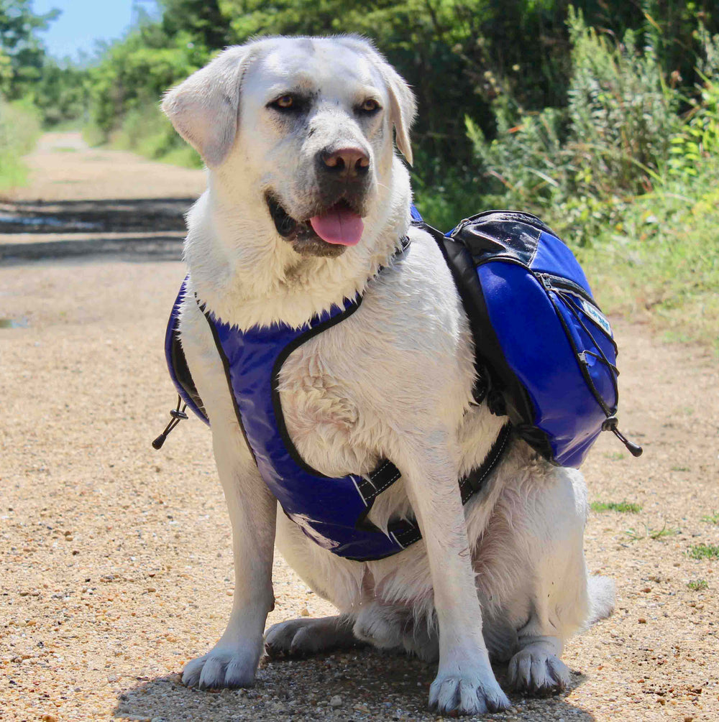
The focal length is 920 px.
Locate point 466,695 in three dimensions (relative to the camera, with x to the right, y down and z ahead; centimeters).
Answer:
(29, 89, 246)

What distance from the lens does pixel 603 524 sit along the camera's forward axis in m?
4.10

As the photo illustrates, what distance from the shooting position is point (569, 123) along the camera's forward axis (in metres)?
10.0

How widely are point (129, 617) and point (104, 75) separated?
69.9 meters

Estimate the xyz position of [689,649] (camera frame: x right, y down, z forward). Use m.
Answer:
(1.06, 0.93, 2.96)

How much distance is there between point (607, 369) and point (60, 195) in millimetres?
21512

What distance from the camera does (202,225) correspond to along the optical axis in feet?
8.98

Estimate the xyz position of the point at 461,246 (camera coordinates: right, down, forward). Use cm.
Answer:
(32, -36, 285)

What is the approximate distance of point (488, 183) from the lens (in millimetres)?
10875

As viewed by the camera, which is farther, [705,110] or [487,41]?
[487,41]

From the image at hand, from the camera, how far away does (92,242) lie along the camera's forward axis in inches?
538

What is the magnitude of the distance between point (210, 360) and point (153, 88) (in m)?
42.8

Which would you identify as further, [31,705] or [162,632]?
[162,632]

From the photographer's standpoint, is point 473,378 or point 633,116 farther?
point 633,116

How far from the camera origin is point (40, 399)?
19.0 feet

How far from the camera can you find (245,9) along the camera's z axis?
2127 centimetres

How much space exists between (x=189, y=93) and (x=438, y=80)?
385 inches

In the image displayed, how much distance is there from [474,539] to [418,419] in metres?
0.53

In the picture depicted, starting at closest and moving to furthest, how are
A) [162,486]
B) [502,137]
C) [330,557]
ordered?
[330,557], [162,486], [502,137]

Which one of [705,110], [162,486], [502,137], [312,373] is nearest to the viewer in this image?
[312,373]

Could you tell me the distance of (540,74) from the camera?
11031 mm

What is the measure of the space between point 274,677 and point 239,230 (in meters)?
1.37

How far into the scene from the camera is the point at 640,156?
875 centimetres
